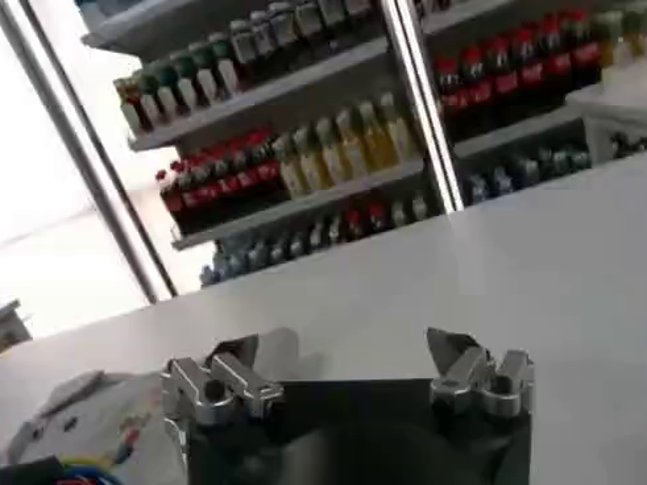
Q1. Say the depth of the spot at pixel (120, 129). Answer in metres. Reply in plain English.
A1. It's about 2.11 m away.

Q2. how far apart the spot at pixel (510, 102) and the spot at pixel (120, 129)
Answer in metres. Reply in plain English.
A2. Around 1.74 m.

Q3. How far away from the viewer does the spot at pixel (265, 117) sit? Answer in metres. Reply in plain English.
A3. The camera is 1.69 m from the spot at pixel (265, 117).

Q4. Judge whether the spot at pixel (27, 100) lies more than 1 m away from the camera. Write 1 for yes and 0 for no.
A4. 1

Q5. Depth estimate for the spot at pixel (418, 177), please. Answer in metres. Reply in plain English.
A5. Looks like 1.52 m.

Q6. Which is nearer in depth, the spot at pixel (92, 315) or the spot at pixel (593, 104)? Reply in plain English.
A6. the spot at pixel (593, 104)

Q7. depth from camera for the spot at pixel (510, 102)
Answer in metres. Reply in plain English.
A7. 1.25 m.

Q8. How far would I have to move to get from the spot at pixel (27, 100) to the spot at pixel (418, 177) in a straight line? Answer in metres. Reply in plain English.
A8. My estimate is 1.94 m.

